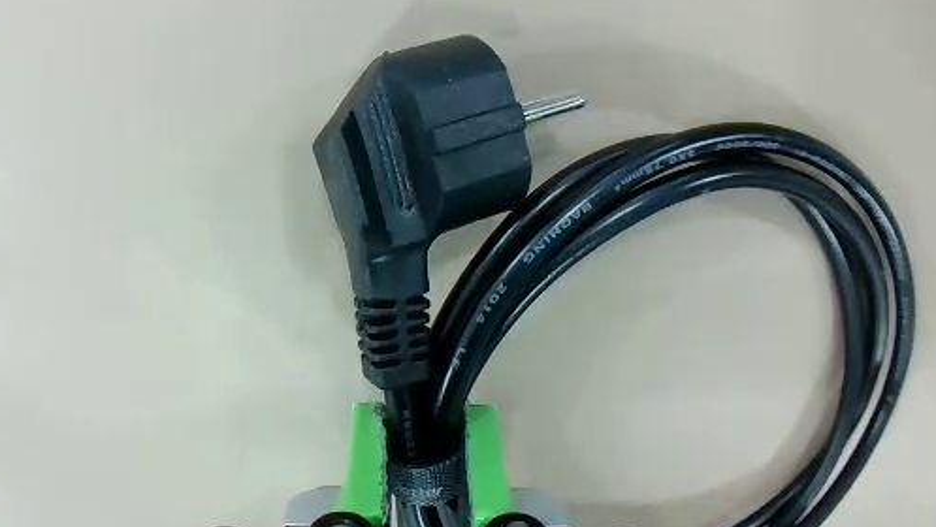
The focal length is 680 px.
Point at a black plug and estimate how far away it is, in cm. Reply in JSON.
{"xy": [424, 155], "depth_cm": 11.6}
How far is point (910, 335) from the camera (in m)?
0.162
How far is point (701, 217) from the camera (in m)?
0.157
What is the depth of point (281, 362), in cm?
17.7
